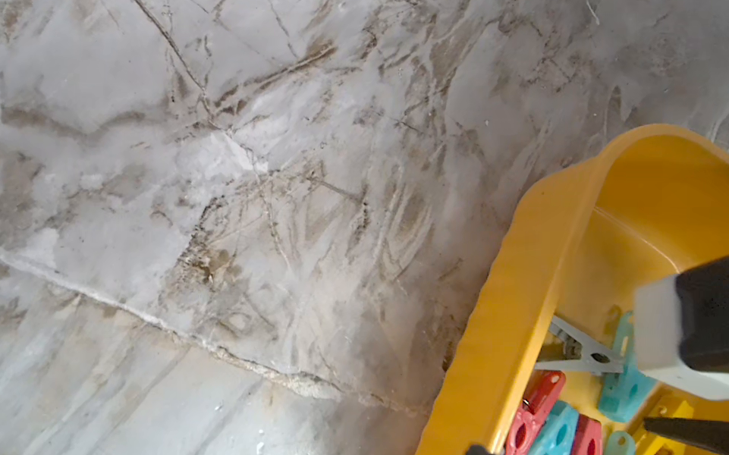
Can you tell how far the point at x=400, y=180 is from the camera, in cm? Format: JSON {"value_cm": 30.0}
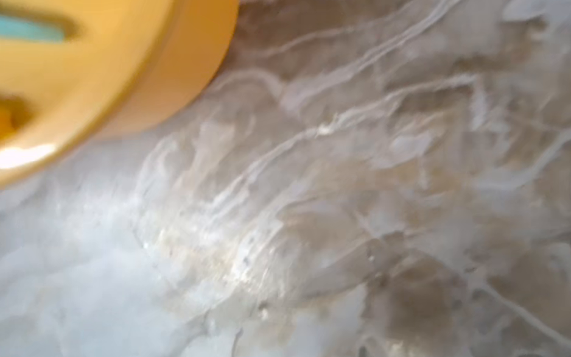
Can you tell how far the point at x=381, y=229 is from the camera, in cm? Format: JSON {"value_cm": 13.1}
